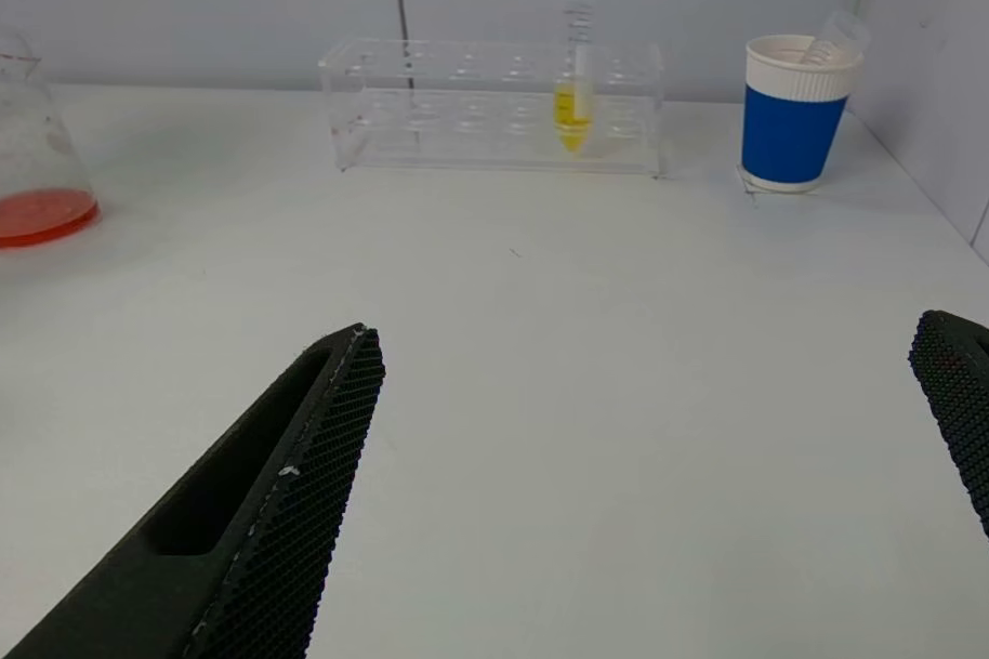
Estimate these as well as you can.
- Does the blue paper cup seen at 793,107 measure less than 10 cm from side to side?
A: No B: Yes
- B
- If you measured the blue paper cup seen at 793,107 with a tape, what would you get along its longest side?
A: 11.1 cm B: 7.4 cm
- A
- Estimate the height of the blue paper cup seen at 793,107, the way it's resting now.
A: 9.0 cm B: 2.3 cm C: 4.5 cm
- A
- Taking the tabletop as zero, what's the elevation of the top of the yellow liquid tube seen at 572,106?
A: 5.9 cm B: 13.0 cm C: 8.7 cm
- A
